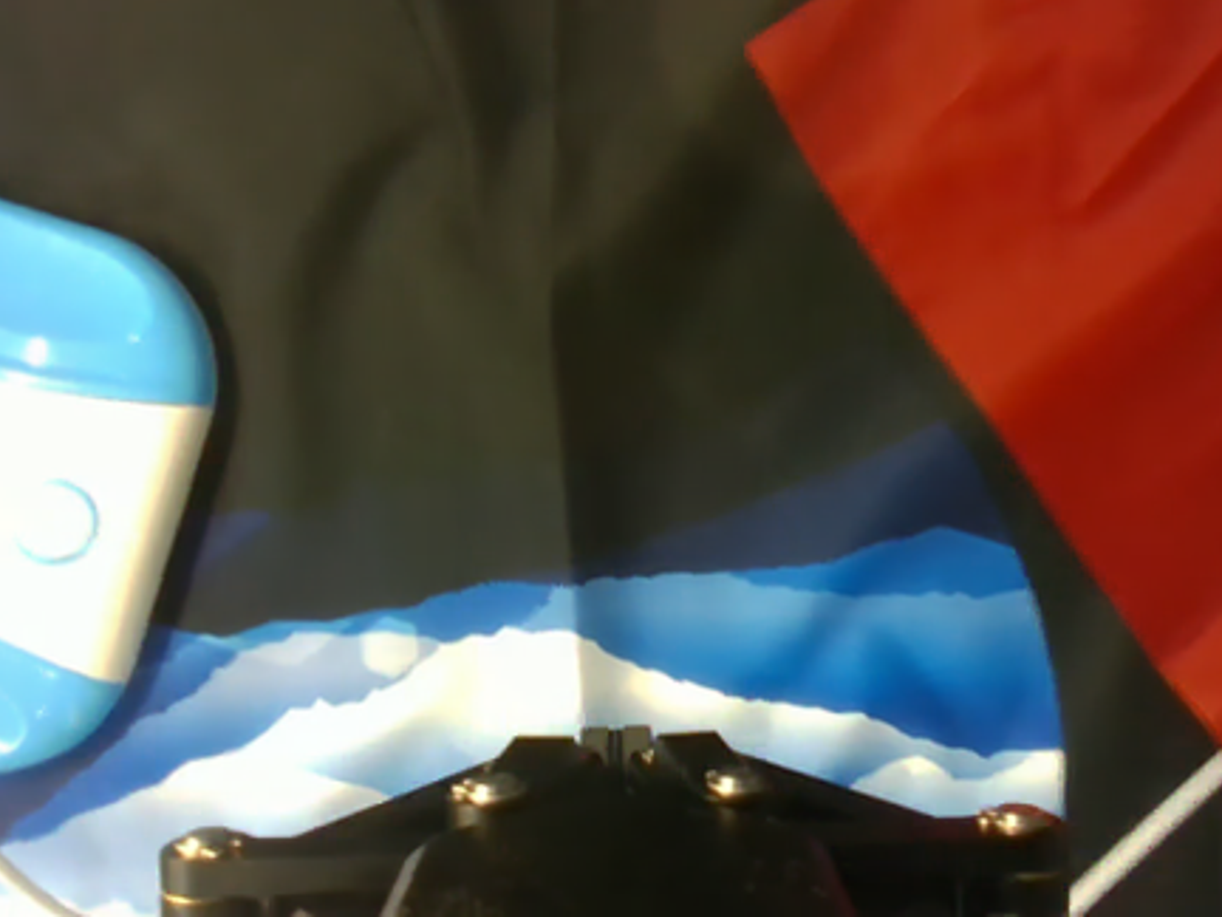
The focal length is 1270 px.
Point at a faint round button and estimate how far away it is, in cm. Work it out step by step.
Pixel: (55, 536)
Edge pixels: (57, 482), (57, 561)
Apparent size = 561 - 482 = 79 px
Physical size ≈ 2.4 cm
Depth = focal length * physical size / apparent size = 1270 * 2.4 / 79 = 38.6 cm
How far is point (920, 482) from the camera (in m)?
0.413
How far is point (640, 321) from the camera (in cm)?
41.2
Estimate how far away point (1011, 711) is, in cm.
41.2
